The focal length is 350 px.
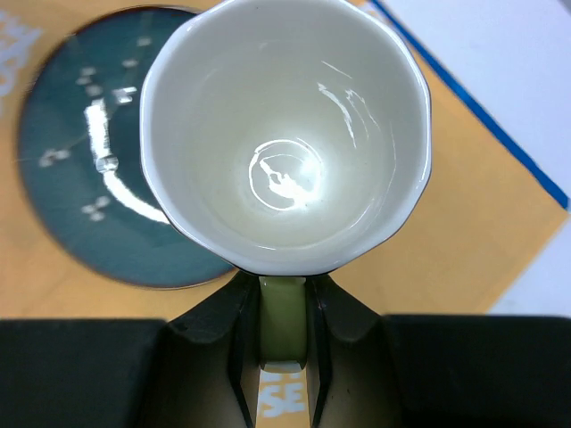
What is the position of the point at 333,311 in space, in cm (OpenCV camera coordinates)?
(1.2, 2.4, 8.4)

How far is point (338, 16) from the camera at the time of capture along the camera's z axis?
9.9cm

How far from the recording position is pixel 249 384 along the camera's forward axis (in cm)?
8.3

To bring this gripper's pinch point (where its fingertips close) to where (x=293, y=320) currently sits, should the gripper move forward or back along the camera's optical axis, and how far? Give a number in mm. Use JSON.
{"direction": "back", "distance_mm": 42}

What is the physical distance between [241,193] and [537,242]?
321 mm

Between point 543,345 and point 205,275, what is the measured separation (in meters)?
0.252

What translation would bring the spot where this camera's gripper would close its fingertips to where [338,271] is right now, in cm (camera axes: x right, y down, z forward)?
(4.8, 2.9, 15.0)

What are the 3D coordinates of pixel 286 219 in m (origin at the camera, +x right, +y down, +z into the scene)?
(0.001, 0.002, 0.118)

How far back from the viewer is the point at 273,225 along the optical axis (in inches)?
4.59

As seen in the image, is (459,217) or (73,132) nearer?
(73,132)

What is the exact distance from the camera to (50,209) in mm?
256

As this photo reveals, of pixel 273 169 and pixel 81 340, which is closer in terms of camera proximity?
pixel 81 340

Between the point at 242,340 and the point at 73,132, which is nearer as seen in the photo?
the point at 242,340

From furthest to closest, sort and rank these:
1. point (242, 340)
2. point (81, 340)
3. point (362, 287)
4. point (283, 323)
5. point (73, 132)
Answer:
point (362, 287) → point (73, 132) → point (283, 323) → point (242, 340) → point (81, 340)

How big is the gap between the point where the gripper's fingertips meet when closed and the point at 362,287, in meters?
0.173

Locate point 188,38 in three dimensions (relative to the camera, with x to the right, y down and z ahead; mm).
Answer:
(-26, -48, 96)

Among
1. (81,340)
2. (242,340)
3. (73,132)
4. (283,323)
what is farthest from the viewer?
(73,132)

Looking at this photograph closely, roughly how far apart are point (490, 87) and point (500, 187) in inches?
3.59

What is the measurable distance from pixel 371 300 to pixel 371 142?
0.218 meters

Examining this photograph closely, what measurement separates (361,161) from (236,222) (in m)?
0.045

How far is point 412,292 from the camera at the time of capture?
30.7 cm

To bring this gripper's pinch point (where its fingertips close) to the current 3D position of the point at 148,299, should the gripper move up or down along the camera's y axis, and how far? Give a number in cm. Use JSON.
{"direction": "down", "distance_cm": 4.9}

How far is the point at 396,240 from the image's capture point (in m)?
0.305

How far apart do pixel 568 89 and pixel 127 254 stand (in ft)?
1.367

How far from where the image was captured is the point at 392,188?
0.341 ft

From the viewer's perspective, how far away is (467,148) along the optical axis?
312 millimetres

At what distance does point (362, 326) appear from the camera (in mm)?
73
